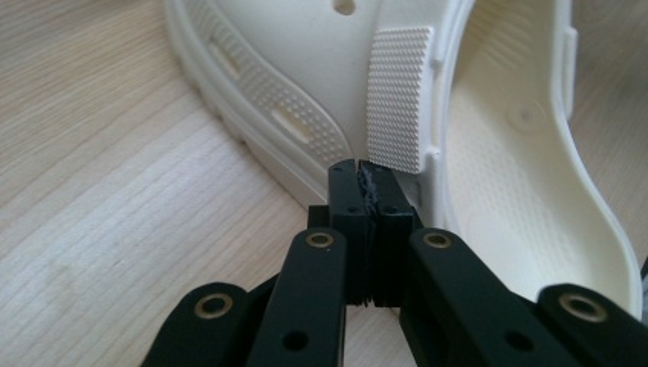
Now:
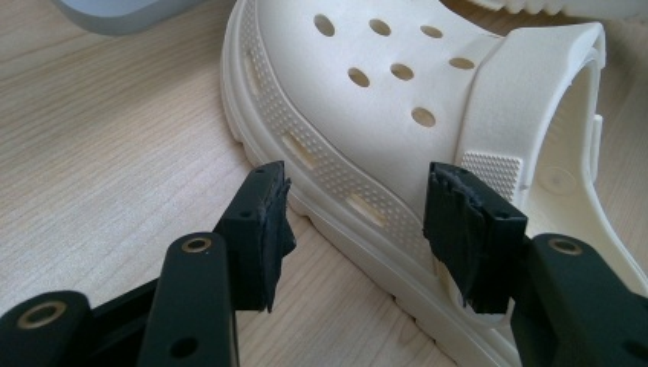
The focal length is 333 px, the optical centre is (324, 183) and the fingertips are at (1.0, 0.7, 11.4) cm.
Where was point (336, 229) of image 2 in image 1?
[269, 153]
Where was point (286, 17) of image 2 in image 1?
out of view
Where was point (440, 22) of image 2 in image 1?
out of view
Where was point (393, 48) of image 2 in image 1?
out of view
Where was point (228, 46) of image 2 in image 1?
out of view
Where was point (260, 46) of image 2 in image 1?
out of view
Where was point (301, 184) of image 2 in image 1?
[231, 98]
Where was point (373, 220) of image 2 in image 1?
[298, 136]
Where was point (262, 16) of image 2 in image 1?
out of view
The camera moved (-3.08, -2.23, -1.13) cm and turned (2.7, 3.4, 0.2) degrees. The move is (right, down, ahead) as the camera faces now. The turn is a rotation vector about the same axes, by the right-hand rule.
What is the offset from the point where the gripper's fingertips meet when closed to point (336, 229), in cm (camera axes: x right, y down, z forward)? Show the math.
Match in image 1: (269, 153)
Lens distortion: small
Corrected for the turn = (269, 153) rotated by (-2.7, -3.4, -0.2) degrees = (249, 169)
Disparity in x = 249 - 336 = -87 px
Pixels from centre = 249 - 324 = -75 px
Depth = (focal length · move right - pixels from centre · move ahead) / disparity = (333 · (-3.08) - (-75) · (-1.13)) / (-87) = (-1025.64 - 84.75) / (-87) = -1110.39 / (-87) = 12.8 cm
Right of the camera = (x - centre x) · depth / focal length = (336 - 324) · 12.8 / 333 = 0.5 cm
Down from the camera = (y - centre y) · depth / focal length = (229 - 183) · 12.8 / 333 = 1.8 cm
Offset = (right, down, depth) - fingertips = (0.5, 1.8, 12.8) - (1.0, 0.7, 11.4) = (-0.5, 1.1, 1.4) cm
If I closed now, would that point be between the fingertips? maybe
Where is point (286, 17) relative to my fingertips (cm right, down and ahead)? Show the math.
Match in image 1: out of view, so can't triangulate
Depth by eye ≈ 12.6 cm
Right of the camera = (x - centre x) · depth / focal length = (286 - 324) · 12.6 / 333 = -1.4 cm
Down from the camera = (y - centre y) · depth / focal length = (17 - 183) · 12.6 / 333 = -6.3 cm
Offset = (right, down, depth) - fingertips = (-1.4, -6.3, 12.6) - (1.0, 0.7, 11.4) = (-2.4, -7.0, 1.2) cm
If I closed now, would that point be between the fingertips? no
